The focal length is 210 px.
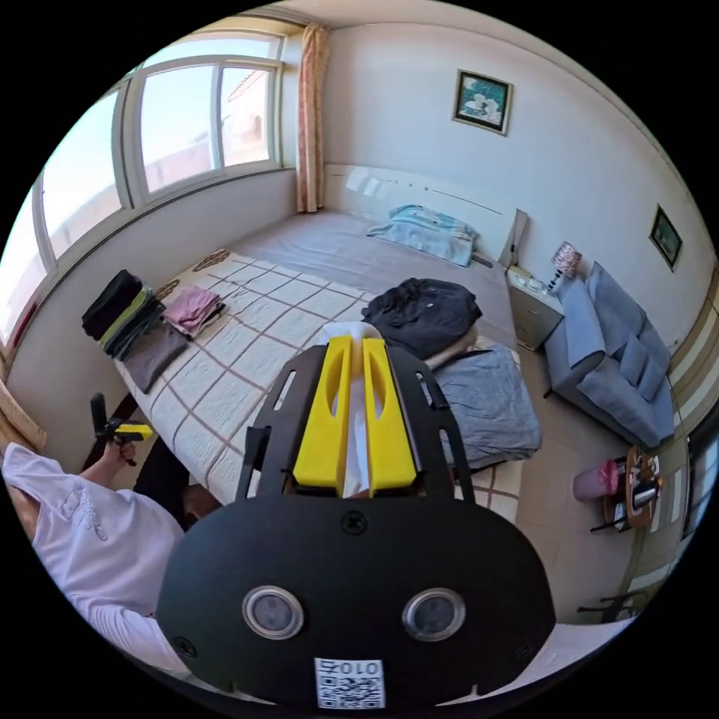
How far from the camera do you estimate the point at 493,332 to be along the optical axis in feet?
2.867

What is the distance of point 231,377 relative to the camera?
60.0 cm

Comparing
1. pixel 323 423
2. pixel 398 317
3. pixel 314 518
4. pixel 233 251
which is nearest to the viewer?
pixel 314 518

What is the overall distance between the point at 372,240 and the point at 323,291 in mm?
768

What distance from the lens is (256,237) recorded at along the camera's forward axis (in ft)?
4.235

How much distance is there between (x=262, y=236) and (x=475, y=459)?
180.6cm

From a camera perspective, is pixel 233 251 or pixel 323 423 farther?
pixel 233 251

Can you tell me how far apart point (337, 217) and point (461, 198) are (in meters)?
1.099

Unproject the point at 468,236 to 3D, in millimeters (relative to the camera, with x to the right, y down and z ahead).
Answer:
(843, -1023, 1331)

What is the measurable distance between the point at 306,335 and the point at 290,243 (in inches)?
36.51

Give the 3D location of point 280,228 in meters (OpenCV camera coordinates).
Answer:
(-0.652, -1.114, 1.407)

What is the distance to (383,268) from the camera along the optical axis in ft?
3.612

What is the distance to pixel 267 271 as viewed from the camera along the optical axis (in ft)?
3.253

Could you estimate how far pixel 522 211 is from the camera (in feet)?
3.572

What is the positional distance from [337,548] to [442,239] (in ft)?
5.456

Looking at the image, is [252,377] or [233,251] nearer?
[252,377]

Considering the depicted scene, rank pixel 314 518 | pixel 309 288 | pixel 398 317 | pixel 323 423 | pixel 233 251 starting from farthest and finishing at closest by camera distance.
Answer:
pixel 233 251 → pixel 309 288 → pixel 398 317 → pixel 323 423 → pixel 314 518

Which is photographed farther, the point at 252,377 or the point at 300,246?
the point at 300,246

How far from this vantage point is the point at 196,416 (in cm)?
50.5

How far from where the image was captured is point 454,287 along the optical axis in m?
0.600

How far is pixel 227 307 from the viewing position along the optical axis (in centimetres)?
79.8

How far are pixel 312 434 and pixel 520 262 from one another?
7.130 feet

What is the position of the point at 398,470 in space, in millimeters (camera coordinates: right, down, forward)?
(12, 33, 62)
